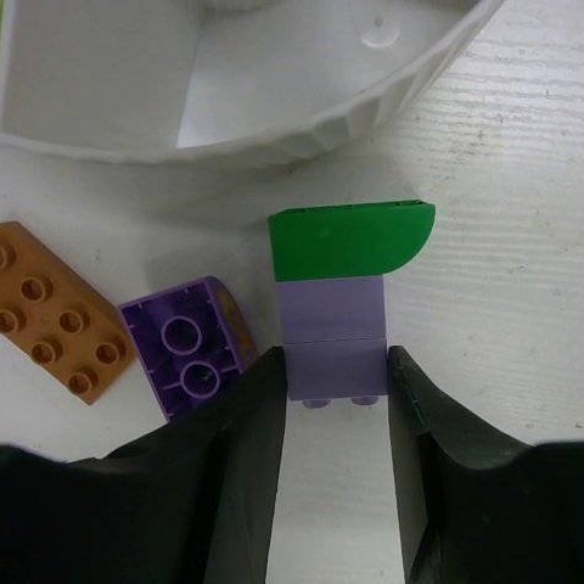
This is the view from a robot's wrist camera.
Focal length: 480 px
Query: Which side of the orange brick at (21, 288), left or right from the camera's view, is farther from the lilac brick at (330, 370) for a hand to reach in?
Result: Left.
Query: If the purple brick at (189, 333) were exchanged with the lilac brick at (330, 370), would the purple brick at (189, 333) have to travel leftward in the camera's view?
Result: No.
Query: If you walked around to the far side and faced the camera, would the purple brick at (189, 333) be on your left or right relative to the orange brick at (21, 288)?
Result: Left.
